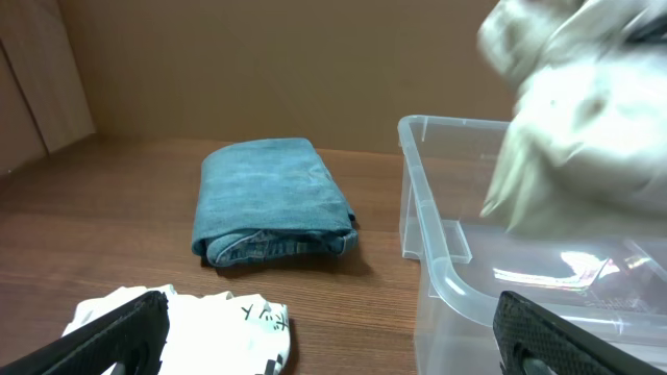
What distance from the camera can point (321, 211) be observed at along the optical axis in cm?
35.8

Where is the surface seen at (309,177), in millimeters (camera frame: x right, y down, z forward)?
(-33, -14, 435)

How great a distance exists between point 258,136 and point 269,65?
0.431 ft

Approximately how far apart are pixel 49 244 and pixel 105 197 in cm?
9.8

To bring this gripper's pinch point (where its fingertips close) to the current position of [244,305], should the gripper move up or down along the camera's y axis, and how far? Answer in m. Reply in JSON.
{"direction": "down", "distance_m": 0.056}

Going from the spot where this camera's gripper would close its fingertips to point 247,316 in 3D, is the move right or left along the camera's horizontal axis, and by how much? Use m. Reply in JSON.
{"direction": "left", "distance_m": 0.065}

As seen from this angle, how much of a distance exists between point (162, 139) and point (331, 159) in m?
0.32

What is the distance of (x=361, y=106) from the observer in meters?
0.58

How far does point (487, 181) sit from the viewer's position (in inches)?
15.68

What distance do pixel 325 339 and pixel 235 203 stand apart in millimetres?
173

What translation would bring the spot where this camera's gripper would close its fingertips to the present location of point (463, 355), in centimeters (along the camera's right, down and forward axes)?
(7.5, 6.3, 9.8)

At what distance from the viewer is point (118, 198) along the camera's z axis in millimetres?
448

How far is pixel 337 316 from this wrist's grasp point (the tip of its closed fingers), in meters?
0.22

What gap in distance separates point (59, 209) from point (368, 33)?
0.49 metres

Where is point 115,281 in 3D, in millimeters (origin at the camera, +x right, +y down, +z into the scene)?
(-211, 90, 322)

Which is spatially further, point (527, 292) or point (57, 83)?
point (57, 83)

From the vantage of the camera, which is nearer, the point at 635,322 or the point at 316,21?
the point at 635,322

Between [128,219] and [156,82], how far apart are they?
0.30 metres

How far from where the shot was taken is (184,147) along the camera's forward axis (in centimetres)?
60.2

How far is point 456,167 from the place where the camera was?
0.39m

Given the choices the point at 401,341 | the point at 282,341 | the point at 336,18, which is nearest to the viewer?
the point at 282,341

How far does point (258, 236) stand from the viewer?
33.1cm

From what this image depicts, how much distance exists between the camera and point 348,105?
0.58 metres

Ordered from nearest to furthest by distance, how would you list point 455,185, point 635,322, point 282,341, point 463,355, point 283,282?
point 635,322
point 463,355
point 282,341
point 283,282
point 455,185

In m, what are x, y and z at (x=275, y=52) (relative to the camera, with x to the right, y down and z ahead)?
(-0.096, -0.222, 0.549)

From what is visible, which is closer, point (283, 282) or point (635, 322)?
point (635, 322)

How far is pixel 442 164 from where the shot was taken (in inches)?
15.44
